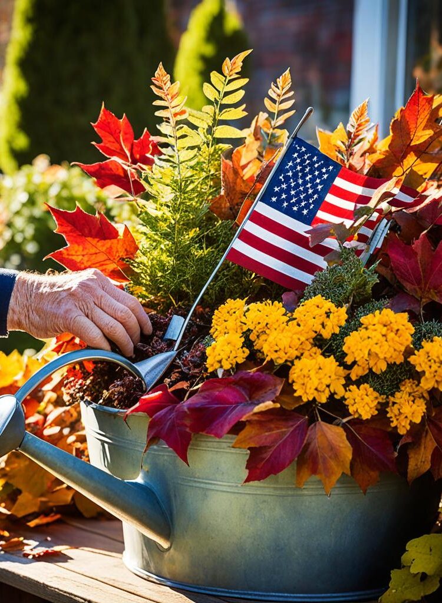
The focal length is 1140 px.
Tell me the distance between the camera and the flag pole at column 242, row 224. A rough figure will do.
1.4 m

